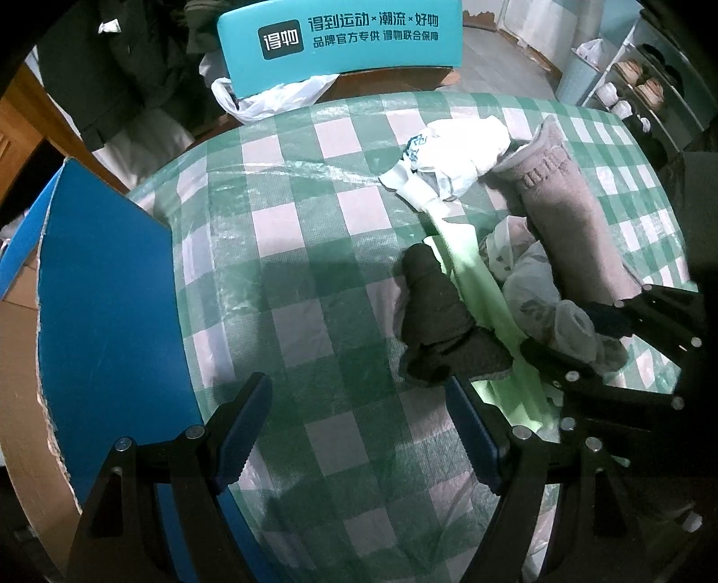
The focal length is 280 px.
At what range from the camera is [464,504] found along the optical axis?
137 millimetres

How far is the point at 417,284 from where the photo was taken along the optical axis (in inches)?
5.85

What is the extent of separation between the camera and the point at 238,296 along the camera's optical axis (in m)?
0.16

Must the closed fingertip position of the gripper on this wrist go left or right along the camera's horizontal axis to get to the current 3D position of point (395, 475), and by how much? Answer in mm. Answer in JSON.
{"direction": "right", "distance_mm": 23}

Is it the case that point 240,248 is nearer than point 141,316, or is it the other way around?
point 141,316

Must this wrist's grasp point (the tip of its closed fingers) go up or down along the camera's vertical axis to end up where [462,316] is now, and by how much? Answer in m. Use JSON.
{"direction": "up", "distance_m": 0.027}

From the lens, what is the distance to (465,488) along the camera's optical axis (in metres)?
0.14

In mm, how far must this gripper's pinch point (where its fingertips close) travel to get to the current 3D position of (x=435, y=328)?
46

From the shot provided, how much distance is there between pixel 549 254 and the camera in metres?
0.17

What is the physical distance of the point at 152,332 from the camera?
125 millimetres

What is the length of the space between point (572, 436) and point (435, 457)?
0.298 feet

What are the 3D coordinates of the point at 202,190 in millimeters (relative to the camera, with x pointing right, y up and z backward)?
(-116, 83, -170)

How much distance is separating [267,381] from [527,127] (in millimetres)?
305

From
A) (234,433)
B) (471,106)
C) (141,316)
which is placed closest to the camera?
(234,433)

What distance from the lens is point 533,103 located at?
0.19 m

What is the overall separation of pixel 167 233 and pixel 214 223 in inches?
1.76

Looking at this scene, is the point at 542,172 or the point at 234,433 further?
the point at 542,172

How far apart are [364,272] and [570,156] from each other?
0.634 ft

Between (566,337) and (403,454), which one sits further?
(403,454)

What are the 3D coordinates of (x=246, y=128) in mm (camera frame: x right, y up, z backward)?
(-91, 142, -179)

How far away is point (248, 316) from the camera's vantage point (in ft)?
0.51

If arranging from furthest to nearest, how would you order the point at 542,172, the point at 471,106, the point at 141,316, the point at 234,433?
the point at 471,106 → the point at 542,172 → the point at 141,316 → the point at 234,433

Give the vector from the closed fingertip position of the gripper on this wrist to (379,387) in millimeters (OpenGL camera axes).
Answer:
(13, -15, -27)

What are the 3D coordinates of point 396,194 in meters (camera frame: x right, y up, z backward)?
(0.028, 0.077, -0.185)

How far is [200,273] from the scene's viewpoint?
0.16 m

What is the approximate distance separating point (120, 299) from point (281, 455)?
0.13 m

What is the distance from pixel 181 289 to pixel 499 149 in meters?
0.25
